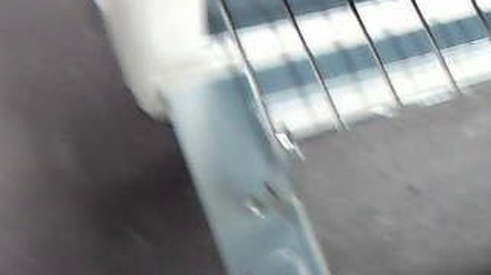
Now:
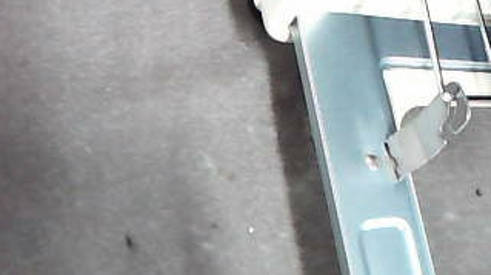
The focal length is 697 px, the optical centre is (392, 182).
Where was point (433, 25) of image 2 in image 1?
[310, 50]
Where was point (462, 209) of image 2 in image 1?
[397, 211]
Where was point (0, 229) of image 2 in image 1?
out of view
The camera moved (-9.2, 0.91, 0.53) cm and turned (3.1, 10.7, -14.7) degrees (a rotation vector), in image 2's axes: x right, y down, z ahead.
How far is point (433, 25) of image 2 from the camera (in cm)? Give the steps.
Match in image 1: (310, 50)
Lens distortion: small
Corrected for the turn = (310, 50) rotated by (-3.1, -10.7, 14.7) degrees = (209, 51)
Shift in x = 209 - 433 = -224 px
Pixels from centre = 209 - 392 = -183 px
Depth = (focal length × move right - pixels from centre × move ahead) / shift = (697 × (-9.2) - (-183) × 0.53) / (-224) = (-6412.4 - (-96.99)) / (-224) = -6315.41 / (-224) = 28.2 cm
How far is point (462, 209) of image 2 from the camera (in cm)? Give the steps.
Match in image 1: (397, 211)
Lens distortion: small
Corrected for the turn = (397, 211) rotated by (-3.1, -10.7, 14.7) degrees = (254, 233)
Shift in x = 254 - 462 = -208 px
Pixels from centre = 254 - 392 = -138 px
Depth = (focal length × move right - pixels from centre × move ahead) / shift = (697 × (-9.2) - (-138) × 0.53) / (-208) = (-6412.4 - (-73.14)) / (-208) = -6339.26 / (-208) = 30.5 cm
